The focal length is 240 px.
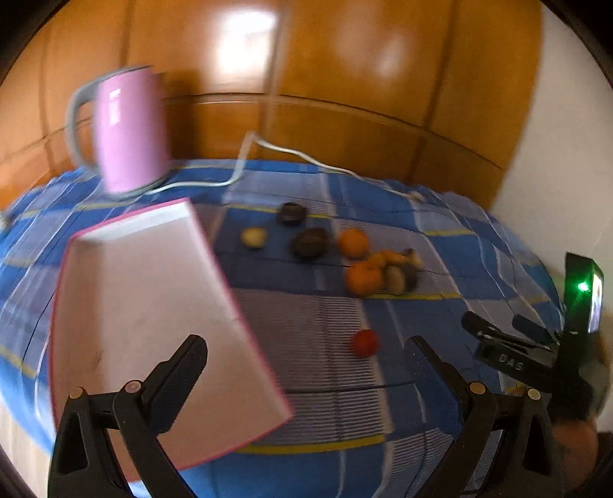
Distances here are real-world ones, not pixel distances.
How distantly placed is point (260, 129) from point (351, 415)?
54.7 cm

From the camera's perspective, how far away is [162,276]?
0.222 m

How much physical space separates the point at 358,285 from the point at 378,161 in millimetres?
428

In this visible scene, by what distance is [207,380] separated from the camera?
0.157m

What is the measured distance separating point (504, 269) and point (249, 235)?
1.574 ft

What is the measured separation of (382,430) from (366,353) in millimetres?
71

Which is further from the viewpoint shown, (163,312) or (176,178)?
(176,178)

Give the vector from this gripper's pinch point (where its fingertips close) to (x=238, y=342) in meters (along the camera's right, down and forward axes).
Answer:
(-0.055, 0.029, 0.056)

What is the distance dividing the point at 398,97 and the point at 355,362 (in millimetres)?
557

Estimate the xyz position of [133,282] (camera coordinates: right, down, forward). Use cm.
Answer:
(-18.7, 1.7, 20.7)

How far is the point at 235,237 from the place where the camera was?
0.293 m

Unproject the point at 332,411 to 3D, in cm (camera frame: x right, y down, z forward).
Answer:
(2.2, 11.3, 15.7)

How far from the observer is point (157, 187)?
1.186ft

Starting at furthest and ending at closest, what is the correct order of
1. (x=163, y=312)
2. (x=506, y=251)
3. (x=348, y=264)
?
(x=506, y=251), (x=348, y=264), (x=163, y=312)

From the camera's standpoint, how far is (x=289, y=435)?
14.0cm

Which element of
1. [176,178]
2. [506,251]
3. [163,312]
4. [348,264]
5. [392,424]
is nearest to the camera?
[392,424]

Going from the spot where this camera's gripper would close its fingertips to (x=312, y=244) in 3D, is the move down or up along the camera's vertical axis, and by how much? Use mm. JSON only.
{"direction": "up", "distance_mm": 60}

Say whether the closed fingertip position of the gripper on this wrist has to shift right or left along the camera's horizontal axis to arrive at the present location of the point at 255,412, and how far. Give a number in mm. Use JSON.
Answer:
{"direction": "left", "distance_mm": 35}

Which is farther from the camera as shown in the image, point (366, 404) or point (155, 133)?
point (155, 133)

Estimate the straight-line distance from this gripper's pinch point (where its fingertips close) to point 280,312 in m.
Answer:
0.096

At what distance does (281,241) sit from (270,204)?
0.309 ft

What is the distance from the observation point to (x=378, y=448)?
0.453ft

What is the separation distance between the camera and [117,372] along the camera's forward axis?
0.452 ft

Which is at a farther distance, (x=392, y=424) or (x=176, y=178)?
(x=176, y=178)

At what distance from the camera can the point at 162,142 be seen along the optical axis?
0.332m

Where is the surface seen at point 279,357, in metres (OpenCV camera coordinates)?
(-0.021, 0.076, 0.187)

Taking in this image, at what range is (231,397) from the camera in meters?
0.152
